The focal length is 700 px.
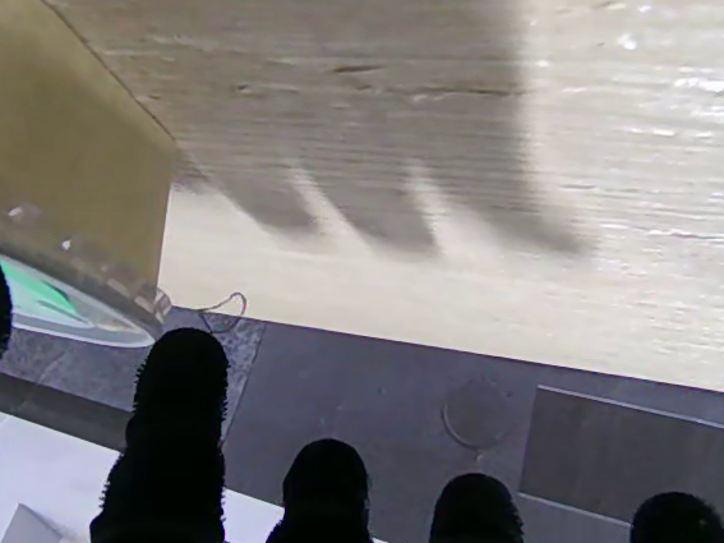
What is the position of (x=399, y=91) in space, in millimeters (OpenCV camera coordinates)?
(6, -30, 116)

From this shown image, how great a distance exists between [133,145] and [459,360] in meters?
0.290

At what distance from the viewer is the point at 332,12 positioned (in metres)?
0.098

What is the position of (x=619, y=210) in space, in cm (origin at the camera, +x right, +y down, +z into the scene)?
(5.1, -1.3, 15.1)

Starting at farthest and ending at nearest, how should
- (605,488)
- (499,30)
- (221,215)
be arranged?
1. (605,488)
2. (221,215)
3. (499,30)

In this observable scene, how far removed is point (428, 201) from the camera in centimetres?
16.4

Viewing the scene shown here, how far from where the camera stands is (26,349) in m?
0.446

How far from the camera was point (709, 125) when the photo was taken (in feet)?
0.371

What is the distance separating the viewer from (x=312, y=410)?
1.290ft

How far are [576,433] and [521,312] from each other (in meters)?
0.145

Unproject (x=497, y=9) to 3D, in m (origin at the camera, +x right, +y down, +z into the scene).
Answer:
(0.017, -0.034, 0.093)

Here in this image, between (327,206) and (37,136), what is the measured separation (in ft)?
0.279

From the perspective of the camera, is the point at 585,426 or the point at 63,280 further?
the point at 585,426

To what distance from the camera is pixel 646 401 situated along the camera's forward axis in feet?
1.217

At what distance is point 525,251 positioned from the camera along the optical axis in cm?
18.6

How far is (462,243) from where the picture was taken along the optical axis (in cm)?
19.0

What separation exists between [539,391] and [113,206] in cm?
30.1

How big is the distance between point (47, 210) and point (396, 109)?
0.061 metres

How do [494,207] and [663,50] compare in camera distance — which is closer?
[663,50]

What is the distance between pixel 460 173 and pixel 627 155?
0.102 feet

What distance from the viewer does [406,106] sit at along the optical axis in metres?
0.121

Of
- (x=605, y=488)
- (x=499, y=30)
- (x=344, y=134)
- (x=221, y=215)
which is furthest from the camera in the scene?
(x=605, y=488)

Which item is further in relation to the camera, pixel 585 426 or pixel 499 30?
pixel 585 426
